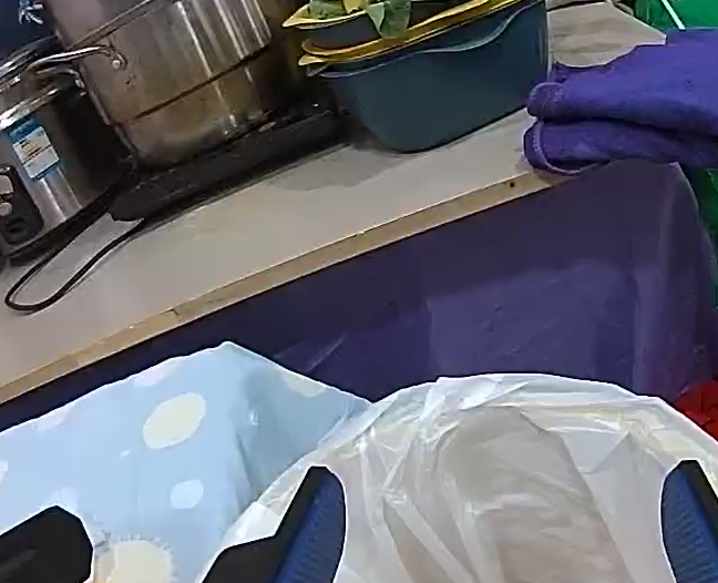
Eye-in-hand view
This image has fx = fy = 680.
**Question:** The spot at pixel (190, 79) and the spot at pixel (679, 183): which is further from the camera?
**Answer:** The spot at pixel (190, 79), it's more distant.

**Question:** Looking at this photo, what's the depth of the spot at pixel (78, 489)? [inches]
**Answer:** 17.4 inches from the camera.

**Question:** Going by depth from the camera, is the spot at pixel (133, 470) the nearer one relative to the spot at pixel (324, 319)?
**Answer:** Yep.

**Question:** How much distance separates the camera from the spot at pixel (204, 151)? [inches]
**Answer:** 28.6 inches or so.

**Question:** How far does the spot at pixel (108, 365) lie from the point of view of this shot? [inches]
**Answer:** It's about 22.5 inches away.

